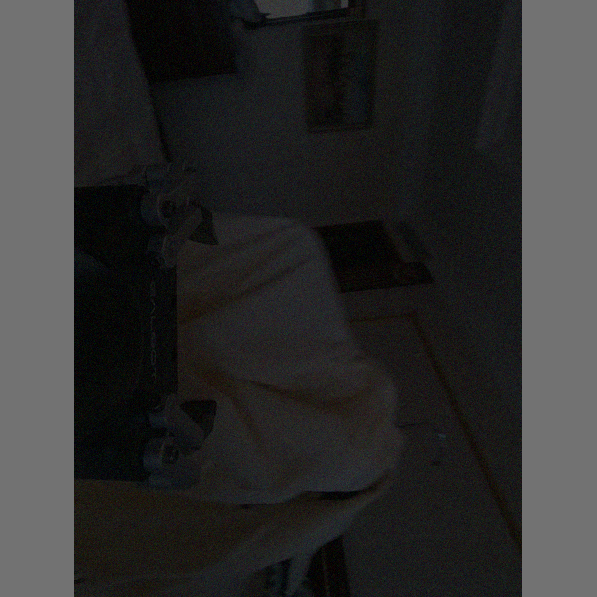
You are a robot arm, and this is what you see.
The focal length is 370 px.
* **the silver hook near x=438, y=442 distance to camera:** 6.5 feet.
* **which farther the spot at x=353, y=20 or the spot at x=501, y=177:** The spot at x=353, y=20.
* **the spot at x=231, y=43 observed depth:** 8.4 feet.
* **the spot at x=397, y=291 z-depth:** 9.9 feet.
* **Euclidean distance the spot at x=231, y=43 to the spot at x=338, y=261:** 7.0 feet.
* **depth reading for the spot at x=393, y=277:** 10.3 feet.
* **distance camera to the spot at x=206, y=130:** 11.0 feet.
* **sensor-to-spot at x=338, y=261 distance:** 12.8 feet.
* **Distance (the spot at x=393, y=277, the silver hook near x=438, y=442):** 5.0 feet.
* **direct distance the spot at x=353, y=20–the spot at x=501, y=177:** 5.8 feet.
